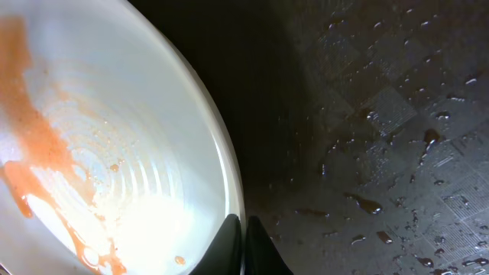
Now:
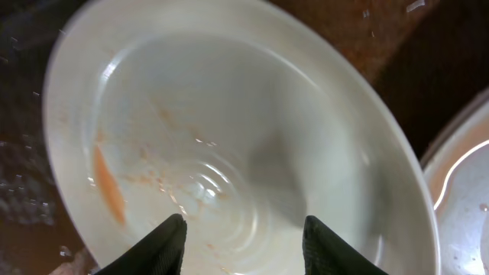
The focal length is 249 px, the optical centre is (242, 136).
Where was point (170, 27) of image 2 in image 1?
out of view
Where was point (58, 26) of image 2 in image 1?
out of view
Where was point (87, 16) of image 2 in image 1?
out of view
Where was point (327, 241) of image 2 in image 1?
on the gripper
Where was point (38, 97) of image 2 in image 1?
out of view
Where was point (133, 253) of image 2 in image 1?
on the gripper
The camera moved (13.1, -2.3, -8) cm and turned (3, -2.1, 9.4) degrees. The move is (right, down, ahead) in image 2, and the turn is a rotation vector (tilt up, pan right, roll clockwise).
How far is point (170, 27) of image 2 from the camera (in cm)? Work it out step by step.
Match in image 1: out of view, so can't triangulate
Depth: about 11.8 cm
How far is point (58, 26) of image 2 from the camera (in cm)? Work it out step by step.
Match in image 1: out of view, so can't triangulate
Depth: about 14.3 cm
